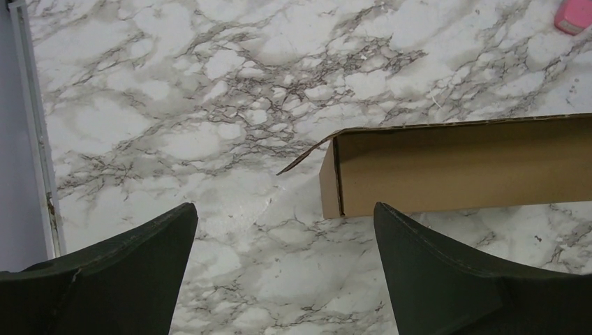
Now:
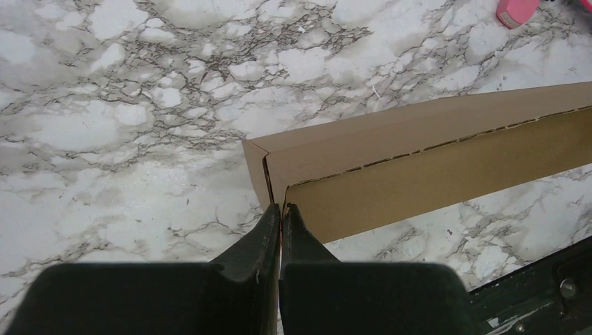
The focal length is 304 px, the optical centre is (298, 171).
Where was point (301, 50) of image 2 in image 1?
[364, 73]
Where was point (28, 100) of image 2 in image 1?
[162, 124]
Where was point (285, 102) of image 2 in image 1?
[352, 115]
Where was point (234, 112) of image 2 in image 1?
[309, 126]
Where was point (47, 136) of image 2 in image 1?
[171, 149]
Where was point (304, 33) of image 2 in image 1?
[365, 60]
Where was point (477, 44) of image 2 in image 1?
[538, 52]
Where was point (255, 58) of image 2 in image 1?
[326, 83]
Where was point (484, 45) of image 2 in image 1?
[546, 53]
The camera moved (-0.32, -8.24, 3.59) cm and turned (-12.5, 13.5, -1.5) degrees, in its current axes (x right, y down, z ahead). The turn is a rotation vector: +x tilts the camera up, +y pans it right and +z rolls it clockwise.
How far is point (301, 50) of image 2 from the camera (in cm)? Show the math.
Match in image 1: (364, 73)
Lens distortion: small
With the camera's turn undone = (364, 73) rotated by (12.5, -13.5, 1.5) degrees = (298, -3)
Shift in y = -3 - 50 = -53 px
Pixels from centre = -3 - 171 = -174 px
Depth = (focal length * move down - pixels from centre * move ahead) / shift = (304 * (-8.24) - (-174) * 3.59) / (-53) = (-2504.96 - (-624.66)) / (-53) = -1880.3 / (-53) = 35.5 cm
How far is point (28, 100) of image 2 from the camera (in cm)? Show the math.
Match in image 1: (162, 124)
Lens distortion: small
With the camera's turn undone = (162, 124) rotated by (12.5, -13.5, 1.5) degrees = (52, 33)
Shift in y = 33 - 100 = -67 px
Pixels from centre = 33 - 171 = -138 px
Depth = (focal length * move down - pixels from centre * move ahead) / shift = (304 * (-8.24) - (-138) * 3.59) / (-67) = (-2504.96 - (-495.42)) / (-67) = -2009.54 / (-67) = 30.0 cm
